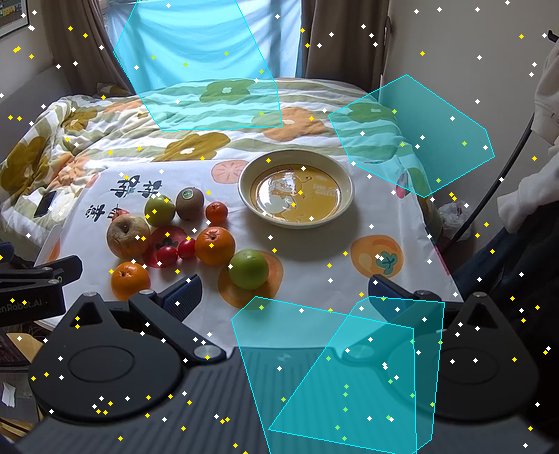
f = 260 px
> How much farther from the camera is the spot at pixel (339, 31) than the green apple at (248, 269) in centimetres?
87.1 centimeters
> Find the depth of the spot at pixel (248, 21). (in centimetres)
127.5 centimeters
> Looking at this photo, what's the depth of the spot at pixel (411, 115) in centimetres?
111.5 centimeters
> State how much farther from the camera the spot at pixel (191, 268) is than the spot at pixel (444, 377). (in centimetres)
32.2 centimeters
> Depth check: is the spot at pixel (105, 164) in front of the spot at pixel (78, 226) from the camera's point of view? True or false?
false
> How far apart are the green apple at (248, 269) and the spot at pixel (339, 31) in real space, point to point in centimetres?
147.3 centimeters
